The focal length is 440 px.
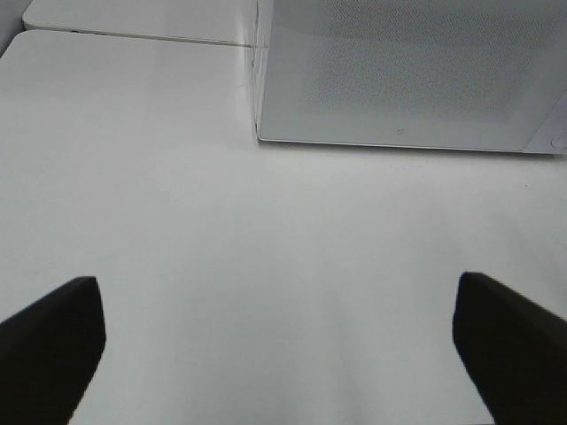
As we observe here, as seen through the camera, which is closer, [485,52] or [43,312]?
[43,312]

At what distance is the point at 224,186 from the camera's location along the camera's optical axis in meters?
0.50

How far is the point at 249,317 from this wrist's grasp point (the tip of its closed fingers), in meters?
0.28

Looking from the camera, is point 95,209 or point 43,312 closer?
point 43,312

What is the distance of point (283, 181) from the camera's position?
1.685 feet

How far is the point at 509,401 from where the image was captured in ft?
0.32

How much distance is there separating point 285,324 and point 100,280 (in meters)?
0.17

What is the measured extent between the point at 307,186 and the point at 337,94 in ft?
0.36

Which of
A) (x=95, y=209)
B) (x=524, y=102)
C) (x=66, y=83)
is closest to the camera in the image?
(x=95, y=209)

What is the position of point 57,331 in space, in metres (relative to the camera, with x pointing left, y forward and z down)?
(0.049, 0.097, 0.030)

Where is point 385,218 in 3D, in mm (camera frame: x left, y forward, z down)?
(-117, 493, 28)

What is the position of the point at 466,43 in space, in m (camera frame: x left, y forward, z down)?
(-0.192, 0.458, -0.155)

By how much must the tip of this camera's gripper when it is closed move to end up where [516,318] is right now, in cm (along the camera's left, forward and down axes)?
(-5.0, -2.6, -0.5)

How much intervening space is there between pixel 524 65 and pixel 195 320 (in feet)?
1.43

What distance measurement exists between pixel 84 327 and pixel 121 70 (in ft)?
1.94

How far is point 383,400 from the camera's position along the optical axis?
1.171ft

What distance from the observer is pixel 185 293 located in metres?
0.40

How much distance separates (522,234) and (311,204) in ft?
0.79

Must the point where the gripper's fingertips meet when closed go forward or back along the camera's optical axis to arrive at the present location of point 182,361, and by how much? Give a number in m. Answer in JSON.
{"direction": "forward", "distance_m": 0.240}

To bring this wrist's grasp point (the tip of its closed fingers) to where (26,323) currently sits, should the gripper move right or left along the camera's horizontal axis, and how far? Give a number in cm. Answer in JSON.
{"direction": "left", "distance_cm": 5.2}

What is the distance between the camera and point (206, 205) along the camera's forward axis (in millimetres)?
477

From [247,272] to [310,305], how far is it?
6.9cm

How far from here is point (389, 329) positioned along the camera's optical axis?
1.312 ft

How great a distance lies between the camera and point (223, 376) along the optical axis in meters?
0.36

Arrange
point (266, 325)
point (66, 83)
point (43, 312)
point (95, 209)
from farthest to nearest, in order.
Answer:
1. point (66, 83)
2. point (95, 209)
3. point (266, 325)
4. point (43, 312)

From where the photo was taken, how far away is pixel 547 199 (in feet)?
1.78
